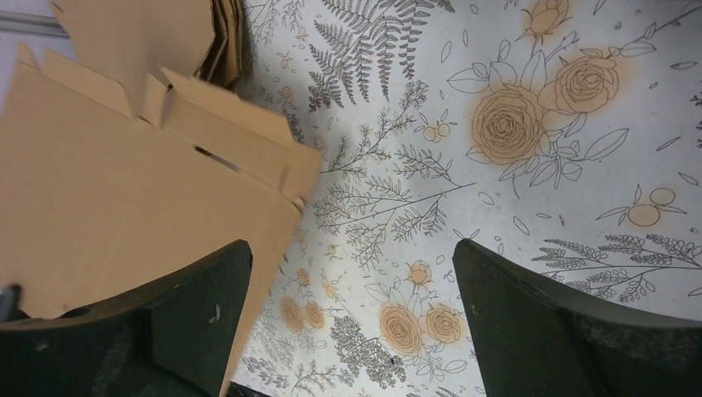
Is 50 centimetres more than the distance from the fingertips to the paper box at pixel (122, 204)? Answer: yes
